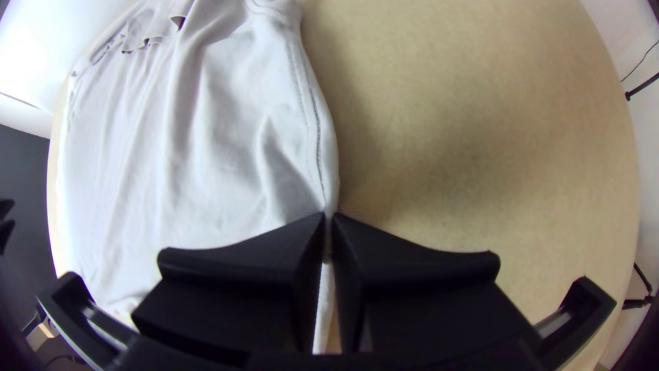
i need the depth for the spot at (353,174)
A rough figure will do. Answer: 13 centimetres
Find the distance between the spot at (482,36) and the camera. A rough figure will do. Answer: 12 centimetres
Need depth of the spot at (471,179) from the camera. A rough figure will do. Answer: 11 centimetres
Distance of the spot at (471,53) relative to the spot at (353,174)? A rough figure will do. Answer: 11 centimetres
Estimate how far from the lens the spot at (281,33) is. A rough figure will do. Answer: 13 centimetres
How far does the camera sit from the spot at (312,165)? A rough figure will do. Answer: 12 centimetres
